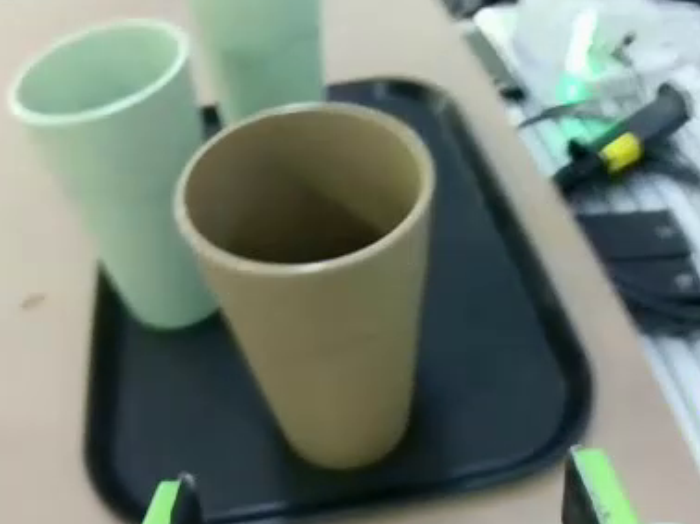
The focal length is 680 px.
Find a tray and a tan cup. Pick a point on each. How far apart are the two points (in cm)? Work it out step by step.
Tray: pixel (497, 347), depth ≈ 35.8 cm
Tan cup: pixel (313, 278), depth ≈ 19.7 cm
Offset in the image plane ≈ 10.3 cm
Depth offset = 35.8 − 19.7 = 16.1 cm
Distance = √(offset in the image plane² + depth offset²) = √(10.3² + 16.1²) = 19.1 cm
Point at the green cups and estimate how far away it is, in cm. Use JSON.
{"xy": [117, 169], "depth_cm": 28.4}
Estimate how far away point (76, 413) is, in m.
0.350
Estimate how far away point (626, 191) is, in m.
0.642
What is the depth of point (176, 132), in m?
0.294
